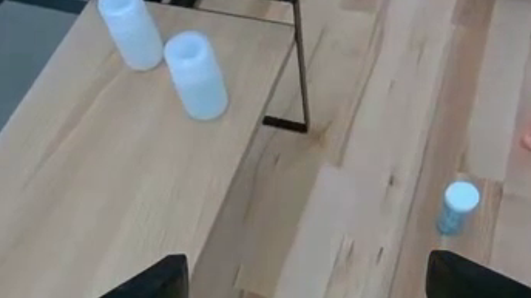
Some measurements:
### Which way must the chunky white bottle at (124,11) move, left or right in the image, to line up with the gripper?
right

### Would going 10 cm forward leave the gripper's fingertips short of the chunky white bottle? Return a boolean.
true

